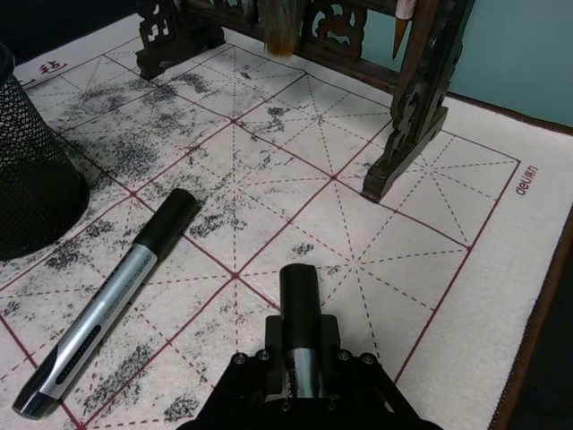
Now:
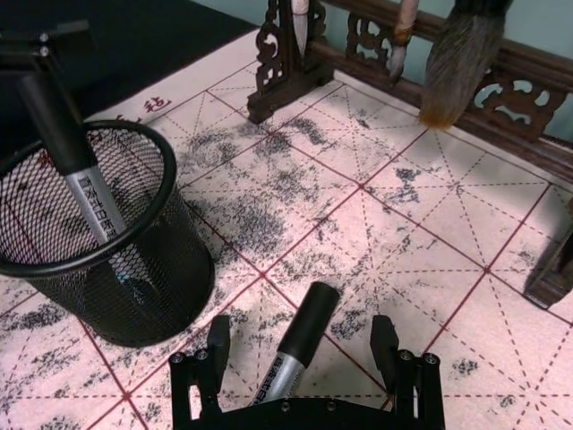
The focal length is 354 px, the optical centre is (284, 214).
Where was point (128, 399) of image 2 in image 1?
out of view
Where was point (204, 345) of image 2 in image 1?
[70, 252]
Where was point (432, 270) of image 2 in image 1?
[286, 180]
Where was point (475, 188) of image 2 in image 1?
[335, 119]
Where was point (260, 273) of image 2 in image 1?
[131, 193]
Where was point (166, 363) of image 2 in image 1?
[31, 269]
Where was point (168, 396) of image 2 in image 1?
[29, 294]
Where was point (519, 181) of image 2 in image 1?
[373, 112]
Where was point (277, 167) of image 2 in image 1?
[159, 111]
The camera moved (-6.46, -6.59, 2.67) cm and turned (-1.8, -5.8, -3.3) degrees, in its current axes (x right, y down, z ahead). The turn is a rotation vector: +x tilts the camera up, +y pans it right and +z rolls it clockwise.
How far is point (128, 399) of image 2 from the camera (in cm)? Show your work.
Match in image 1: out of view, so can't triangulate
Depth ≈ 18.7 cm
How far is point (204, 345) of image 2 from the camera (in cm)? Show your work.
Match in image 1: (70, 252)
Lens distortion: small
With the camera's turn undone = (70, 252) rotated by (1.8, 5.8, 3.3) degrees = (115, 228)
Shift in y = 228 - 345 = -117 px
Pixels from centre = 228 - 214 = 14 px
Depth = (focal length · move down - pixels from centre · move ahead) / shift = (354 · (-6.59) - 14 · 2.67) / (-117) = (-2332.86 - 37.38) / (-117) = -2370.24 / (-117) = 20.3 cm
